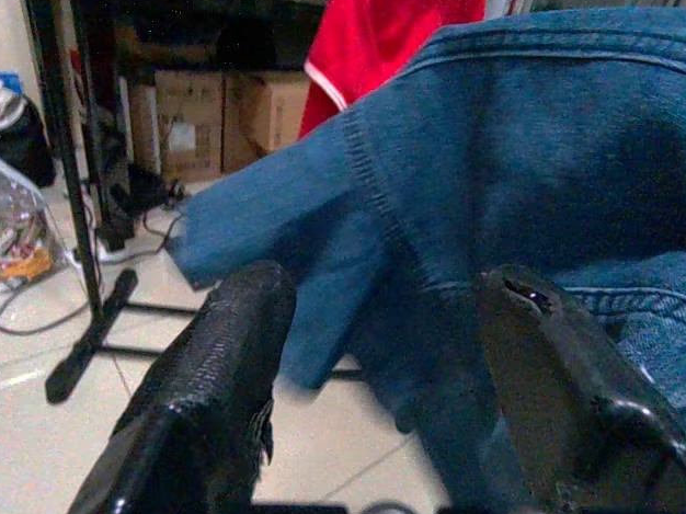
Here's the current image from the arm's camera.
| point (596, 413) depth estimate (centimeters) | 6 |
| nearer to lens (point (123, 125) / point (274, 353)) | point (274, 353) |
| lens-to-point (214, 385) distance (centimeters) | 6 |
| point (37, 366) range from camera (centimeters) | 87 |
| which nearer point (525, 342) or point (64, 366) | point (525, 342) |
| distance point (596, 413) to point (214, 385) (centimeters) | 5 |
